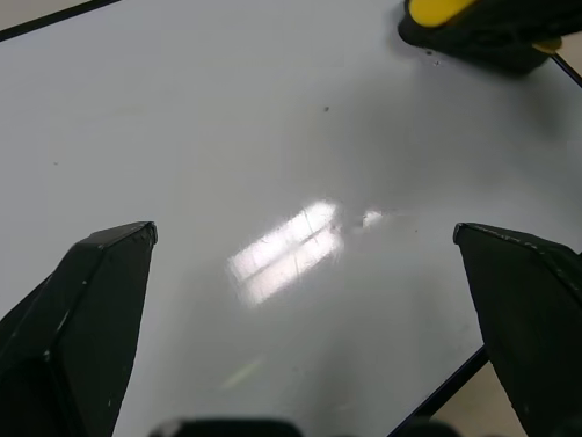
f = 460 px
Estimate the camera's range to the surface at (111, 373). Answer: Roughly 7.7 cm.
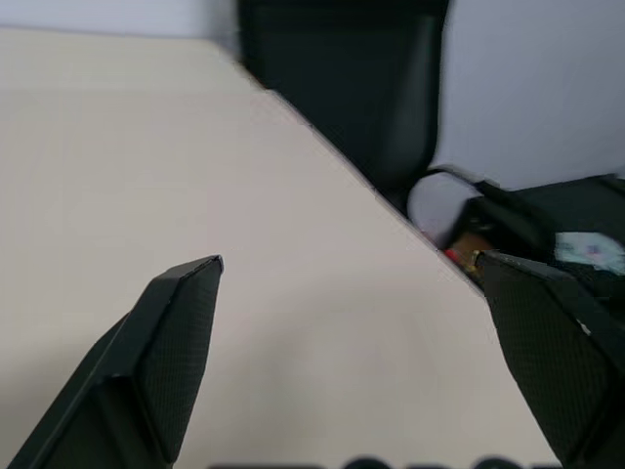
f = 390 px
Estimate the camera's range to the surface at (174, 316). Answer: Roughly 7.1 cm.
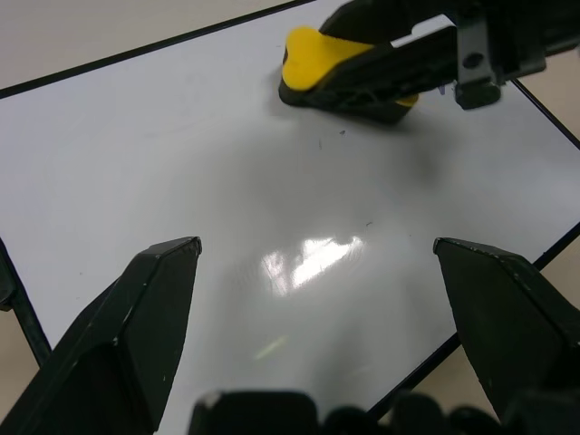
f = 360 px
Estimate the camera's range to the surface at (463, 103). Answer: Roughly 12.8 cm.
